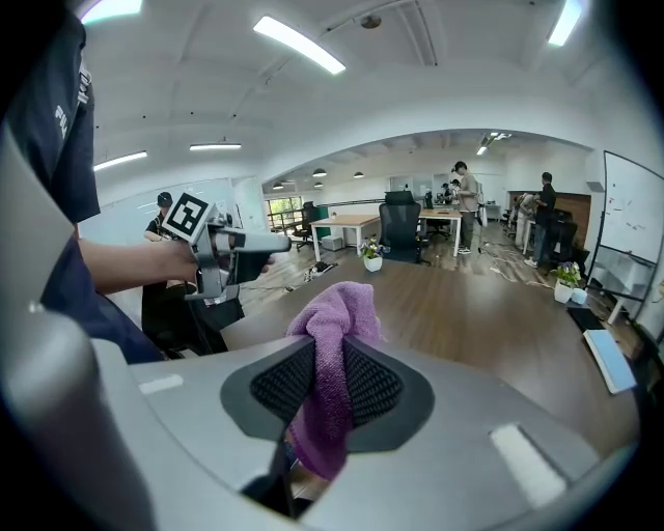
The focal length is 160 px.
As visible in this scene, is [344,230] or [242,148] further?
[242,148]

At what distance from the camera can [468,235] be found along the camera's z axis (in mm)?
2430

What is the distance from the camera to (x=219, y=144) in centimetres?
266.1

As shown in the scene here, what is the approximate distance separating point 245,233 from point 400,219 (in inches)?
75.41

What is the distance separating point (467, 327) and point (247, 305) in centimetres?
223.9

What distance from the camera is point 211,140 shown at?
3125 millimetres

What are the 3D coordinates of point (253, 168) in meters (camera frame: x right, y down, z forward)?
(-2.696, -3.106, 4.616)

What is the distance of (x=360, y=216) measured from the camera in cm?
279.4

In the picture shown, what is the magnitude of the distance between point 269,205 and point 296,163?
2333 mm

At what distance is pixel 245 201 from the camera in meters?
4.82

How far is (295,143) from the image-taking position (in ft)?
11.38

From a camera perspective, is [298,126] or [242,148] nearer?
[298,126]

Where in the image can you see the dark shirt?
(52,136)

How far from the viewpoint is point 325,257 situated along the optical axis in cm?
316.5

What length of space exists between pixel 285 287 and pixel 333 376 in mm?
2256

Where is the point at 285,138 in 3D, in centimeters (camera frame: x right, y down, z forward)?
(-126.6, -328.7, 356.3)

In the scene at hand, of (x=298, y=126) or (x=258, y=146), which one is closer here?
(x=298, y=126)

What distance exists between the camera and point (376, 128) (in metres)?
2.28
